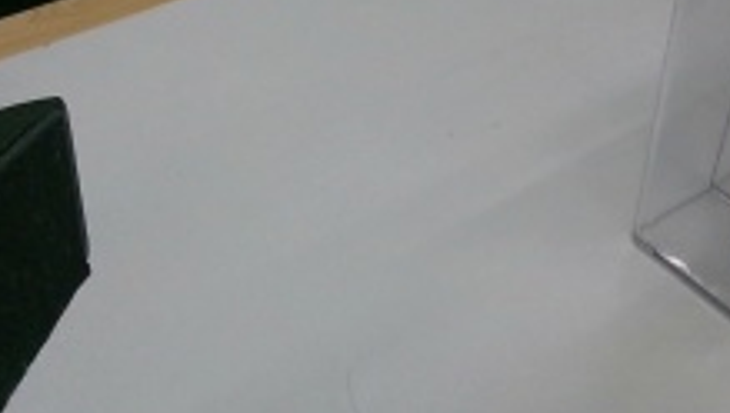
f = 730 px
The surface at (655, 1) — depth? approx. 37 cm
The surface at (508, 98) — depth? approx. 32 cm
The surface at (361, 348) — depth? approx. 23 cm
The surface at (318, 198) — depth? approx. 29 cm
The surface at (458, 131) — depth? approx. 31 cm
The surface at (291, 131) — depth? approx. 32 cm
